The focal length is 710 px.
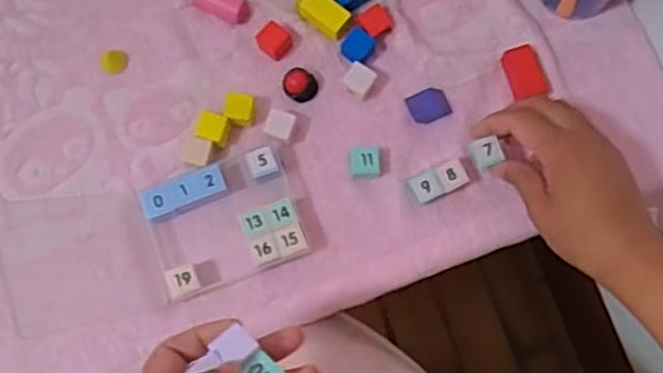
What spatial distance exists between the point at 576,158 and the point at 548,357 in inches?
26.43

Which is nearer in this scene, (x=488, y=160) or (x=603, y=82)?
(x=488, y=160)

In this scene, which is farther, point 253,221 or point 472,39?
point 472,39

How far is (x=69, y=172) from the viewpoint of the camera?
557 mm

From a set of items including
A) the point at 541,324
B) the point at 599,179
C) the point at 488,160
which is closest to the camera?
the point at 599,179

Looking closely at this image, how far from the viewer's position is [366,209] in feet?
1.771

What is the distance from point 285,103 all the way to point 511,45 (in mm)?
187

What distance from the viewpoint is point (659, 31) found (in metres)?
0.564

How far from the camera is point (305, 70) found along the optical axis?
1.822ft

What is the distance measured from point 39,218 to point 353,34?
28.3 cm

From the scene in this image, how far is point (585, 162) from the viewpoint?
1.467 feet

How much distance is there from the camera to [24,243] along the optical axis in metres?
0.543

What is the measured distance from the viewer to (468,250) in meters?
0.537

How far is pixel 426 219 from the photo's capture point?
539 mm

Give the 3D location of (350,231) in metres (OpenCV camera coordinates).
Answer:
(0.014, 0.034, 0.537)

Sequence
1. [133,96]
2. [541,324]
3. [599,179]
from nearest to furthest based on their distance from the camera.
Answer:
[599,179], [133,96], [541,324]

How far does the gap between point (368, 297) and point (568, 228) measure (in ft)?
0.522

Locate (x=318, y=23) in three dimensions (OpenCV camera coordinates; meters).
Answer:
(-0.011, -0.130, 0.565)

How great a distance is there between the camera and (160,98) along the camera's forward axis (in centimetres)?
56.8

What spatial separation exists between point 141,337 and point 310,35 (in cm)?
26.8

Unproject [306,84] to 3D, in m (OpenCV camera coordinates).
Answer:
(-0.019, -0.080, 0.553)

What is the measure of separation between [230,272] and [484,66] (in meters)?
0.258

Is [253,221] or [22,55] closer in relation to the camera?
[253,221]
